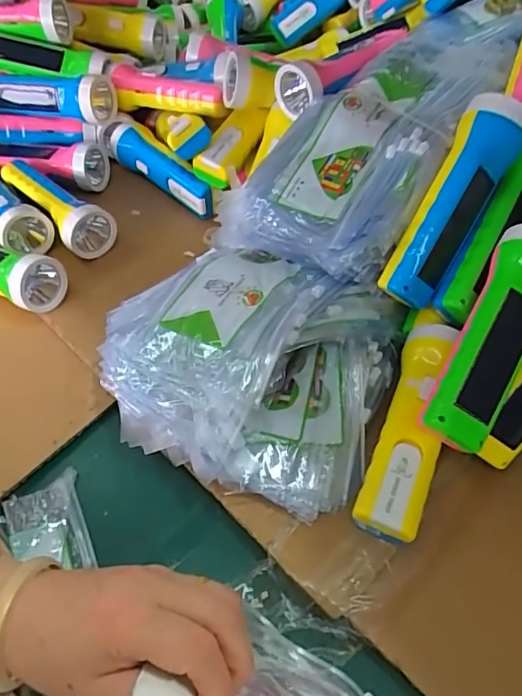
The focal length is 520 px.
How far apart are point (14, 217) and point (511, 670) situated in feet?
1.872

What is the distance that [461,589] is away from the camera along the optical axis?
346mm

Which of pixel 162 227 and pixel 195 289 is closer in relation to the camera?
pixel 195 289

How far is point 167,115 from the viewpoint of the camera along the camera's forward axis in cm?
61.0

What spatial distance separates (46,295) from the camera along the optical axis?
50.0 centimetres

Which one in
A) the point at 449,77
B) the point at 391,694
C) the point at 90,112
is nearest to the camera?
the point at 391,694

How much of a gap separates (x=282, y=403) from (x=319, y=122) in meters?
0.253

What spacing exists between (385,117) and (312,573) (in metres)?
0.372

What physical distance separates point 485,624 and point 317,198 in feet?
1.096

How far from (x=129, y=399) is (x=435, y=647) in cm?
26.6

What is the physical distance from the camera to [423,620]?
33.2 centimetres

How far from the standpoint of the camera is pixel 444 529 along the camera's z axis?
36.4 centimetres

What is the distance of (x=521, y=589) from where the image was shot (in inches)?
13.78

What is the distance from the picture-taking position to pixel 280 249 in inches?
17.15

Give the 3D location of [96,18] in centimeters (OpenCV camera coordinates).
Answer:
(-22.7, -45.5, 71.6)

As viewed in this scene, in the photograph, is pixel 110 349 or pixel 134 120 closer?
pixel 110 349

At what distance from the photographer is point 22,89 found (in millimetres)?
641

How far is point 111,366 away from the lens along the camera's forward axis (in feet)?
1.351

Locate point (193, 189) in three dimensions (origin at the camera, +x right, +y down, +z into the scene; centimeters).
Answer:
(-7.6, -17.8, 58.3)

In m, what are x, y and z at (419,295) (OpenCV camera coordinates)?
(0.123, -0.040, 0.399)

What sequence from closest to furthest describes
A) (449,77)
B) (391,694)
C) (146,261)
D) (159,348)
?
(391,694) → (159,348) → (449,77) → (146,261)

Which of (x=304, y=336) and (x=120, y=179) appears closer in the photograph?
(x=304, y=336)

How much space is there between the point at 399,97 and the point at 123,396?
1.146 ft
